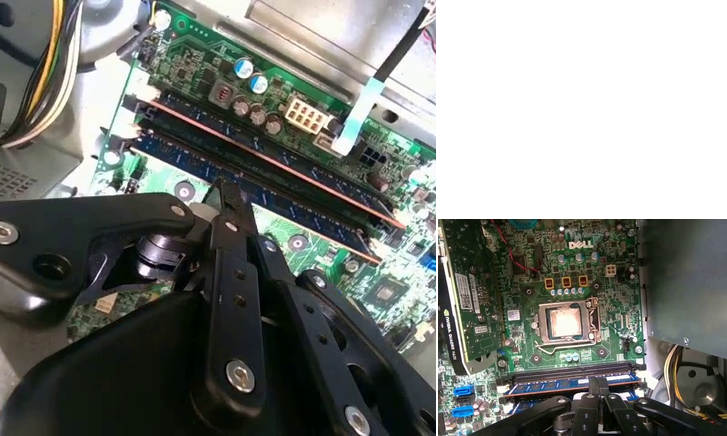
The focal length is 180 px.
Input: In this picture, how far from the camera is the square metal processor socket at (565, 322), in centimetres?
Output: 19.6 cm
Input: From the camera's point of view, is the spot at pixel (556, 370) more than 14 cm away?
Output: yep
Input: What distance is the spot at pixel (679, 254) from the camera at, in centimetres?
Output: 14.0 cm
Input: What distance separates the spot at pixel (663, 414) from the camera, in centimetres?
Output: 9.4 cm
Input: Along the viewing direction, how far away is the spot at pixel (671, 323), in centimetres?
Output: 16.1 cm
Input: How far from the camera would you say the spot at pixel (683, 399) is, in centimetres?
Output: 22.7 cm
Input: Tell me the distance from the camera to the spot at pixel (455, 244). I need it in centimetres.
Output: 13.0 cm
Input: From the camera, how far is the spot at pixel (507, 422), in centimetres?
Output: 8.3 cm
